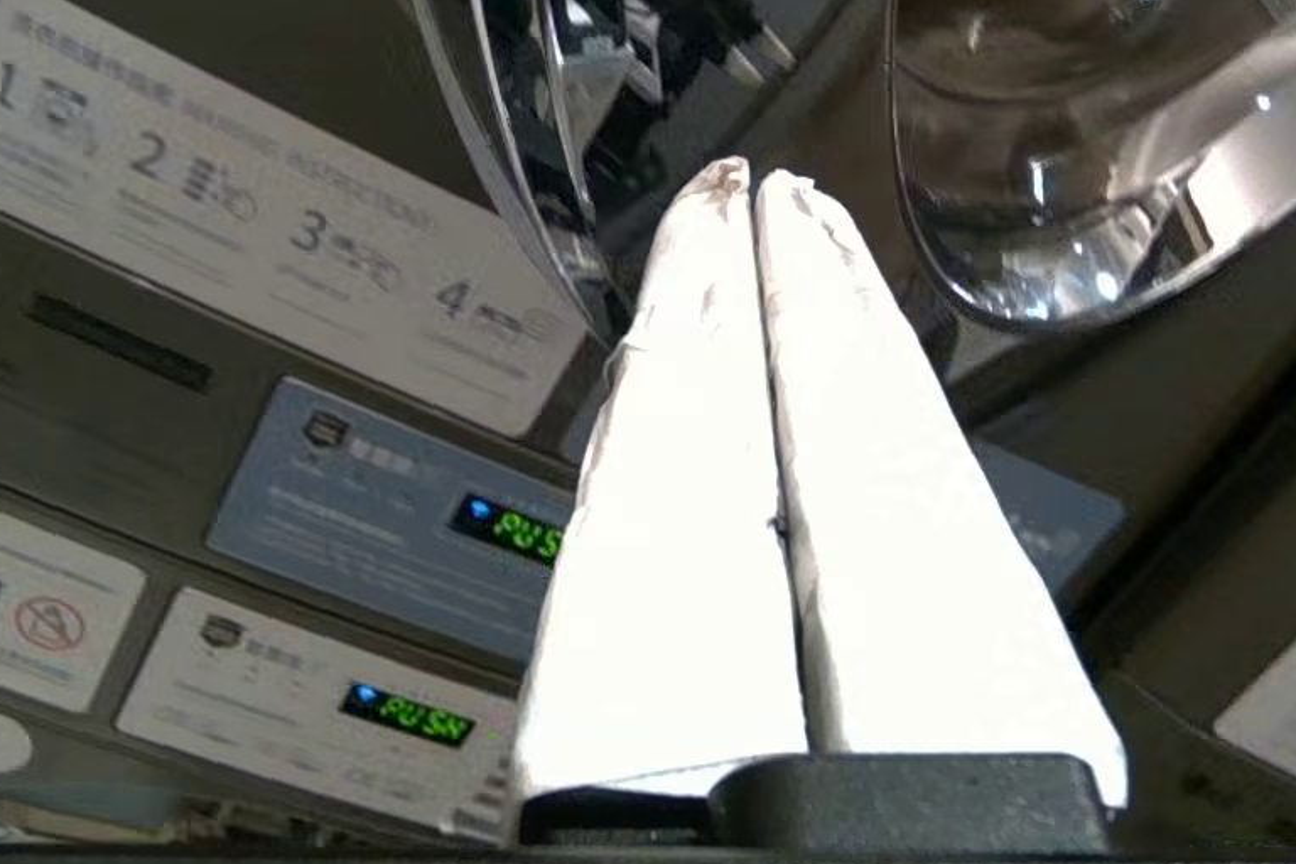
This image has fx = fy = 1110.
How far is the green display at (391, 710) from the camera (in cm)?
58.5
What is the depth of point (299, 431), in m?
0.49
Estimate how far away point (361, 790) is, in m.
0.59
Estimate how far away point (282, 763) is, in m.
0.58
